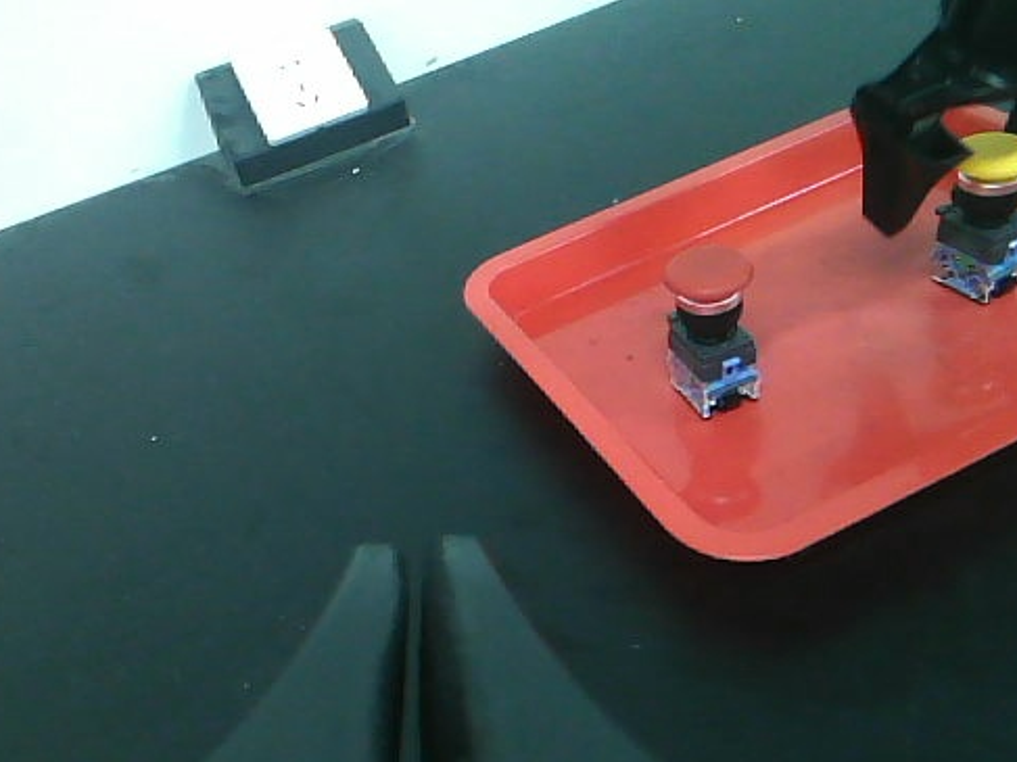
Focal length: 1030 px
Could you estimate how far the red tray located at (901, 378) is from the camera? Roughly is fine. 48cm.
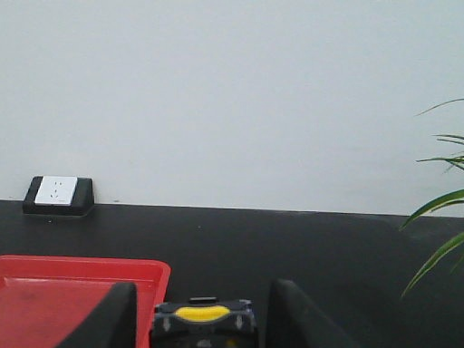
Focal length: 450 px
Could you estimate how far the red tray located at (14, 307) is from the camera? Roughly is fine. 70cm.
